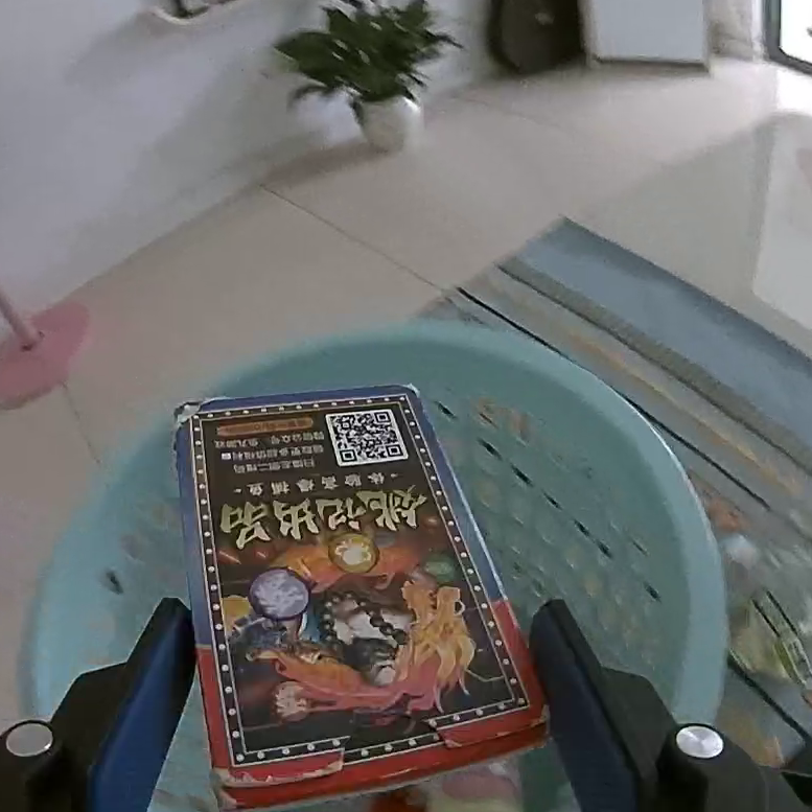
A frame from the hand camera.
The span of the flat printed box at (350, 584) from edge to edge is 6.0 centimeters.
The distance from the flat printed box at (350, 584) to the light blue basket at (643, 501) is 13.9 centimeters.
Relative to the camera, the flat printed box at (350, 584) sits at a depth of 12.1 centimeters.
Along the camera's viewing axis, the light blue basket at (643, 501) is 21.5 centimeters out.
